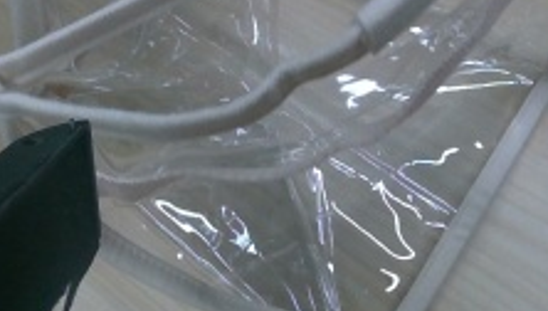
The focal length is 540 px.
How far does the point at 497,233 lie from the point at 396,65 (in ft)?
0.342

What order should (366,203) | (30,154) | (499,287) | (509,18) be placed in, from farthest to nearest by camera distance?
(509,18), (366,203), (499,287), (30,154)

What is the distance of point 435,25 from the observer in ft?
1.006

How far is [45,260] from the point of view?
0.252 feet

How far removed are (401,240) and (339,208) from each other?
0.033 metres

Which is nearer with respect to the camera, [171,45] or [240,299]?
[240,299]

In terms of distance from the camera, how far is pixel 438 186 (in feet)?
0.879

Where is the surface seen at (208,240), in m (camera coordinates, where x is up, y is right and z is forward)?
(-0.042, -0.032, 0.271)

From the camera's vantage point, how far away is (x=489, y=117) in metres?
0.279

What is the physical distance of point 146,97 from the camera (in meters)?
0.311

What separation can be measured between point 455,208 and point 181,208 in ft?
0.448

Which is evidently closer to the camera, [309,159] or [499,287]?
[499,287]

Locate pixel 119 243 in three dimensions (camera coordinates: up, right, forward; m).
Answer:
(-0.043, -0.076, 0.270)

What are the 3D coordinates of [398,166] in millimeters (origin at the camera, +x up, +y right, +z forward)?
(-5, 64, 275)

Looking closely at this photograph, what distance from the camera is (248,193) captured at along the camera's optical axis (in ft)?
0.911

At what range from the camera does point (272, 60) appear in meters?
0.308

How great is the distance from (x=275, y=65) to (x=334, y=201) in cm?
8.8

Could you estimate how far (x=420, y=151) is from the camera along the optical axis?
276mm

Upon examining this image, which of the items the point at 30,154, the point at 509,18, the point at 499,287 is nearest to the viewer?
the point at 30,154

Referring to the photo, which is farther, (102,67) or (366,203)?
(102,67)

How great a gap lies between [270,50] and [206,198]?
0.314ft

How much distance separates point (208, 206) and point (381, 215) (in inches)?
3.41

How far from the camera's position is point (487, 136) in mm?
275
